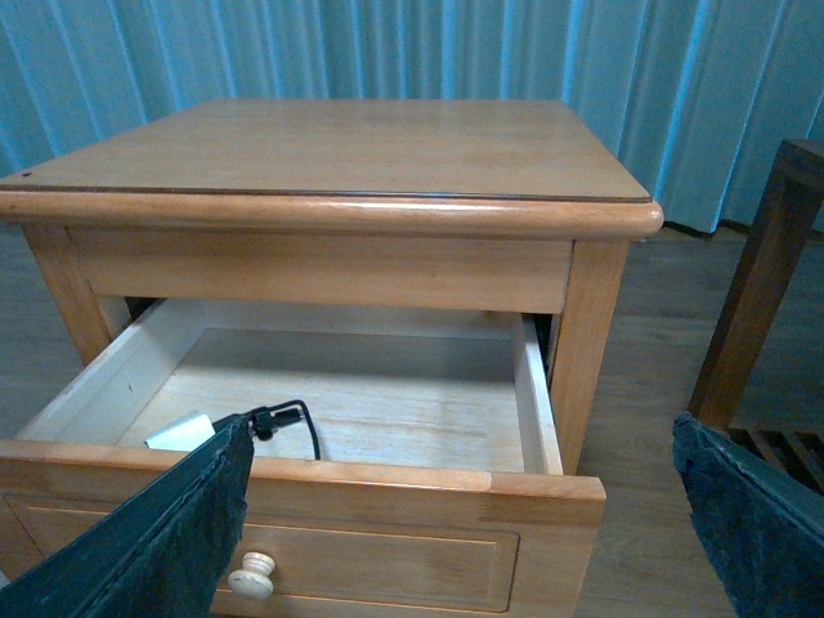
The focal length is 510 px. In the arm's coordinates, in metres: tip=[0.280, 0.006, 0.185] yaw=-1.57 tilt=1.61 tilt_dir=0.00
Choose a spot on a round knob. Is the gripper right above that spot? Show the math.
Round knob: at (250, 582)
Spot straight below the gripper: below the image
Offset right in the image ≈ -0.103 m
Offset up in the image ≈ 0.101 m
Image right, in the arm's axes = (cos(yaw), sin(yaw)) = (cos(-1.57), sin(-1.57)) = (0.001, -1.000)
Image up, in the arm's axes = (-sin(yaw), cos(yaw)) = (1.000, 0.001)
Move = offset right · image right + offset up · image up = -0.103 · (0.001, -1.000) + 0.101 · (1.000, 0.001) = (0.101, 0.103) m
Target = tip + move = (0.280, 0.006) + (0.101, 0.103) = (0.381, 0.109) m
Length of the move = √(0.101² + 0.103²) = 0.144 m
Lined up (within 0.02 m)? 0.144 ≥ 0.02, so no
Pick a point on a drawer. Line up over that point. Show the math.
Drawer: at (439, 509)
Spot straight below the gripper: below the image
Offset right in the image ≈ 0.001 m
Offset up in the image ≈ 0.105 m
Image right, in the arm's axes = (cos(yaw), sin(yaw)) = (cos(-1.57), sin(-1.57)) = (0.001, -1.000)
Image up, in the arm's axes = (-sin(yaw), cos(yaw)) = (1.000, 0.001)
Move = offset right · image right + offset up · image up = 0.001 · (0.001, -1.000) + 0.105 · (1.000, 0.001) = (0.105, -0.001) m
Target = tip + move = (0.280, 0.006) + (0.105, -0.001) = (0.385, 0.005) m
Length of the move = √(0.105² + (-0.001)²) = 0.105 m
Lined up already (within 0.02 m)? 0.105 ≥ 0.02, so no
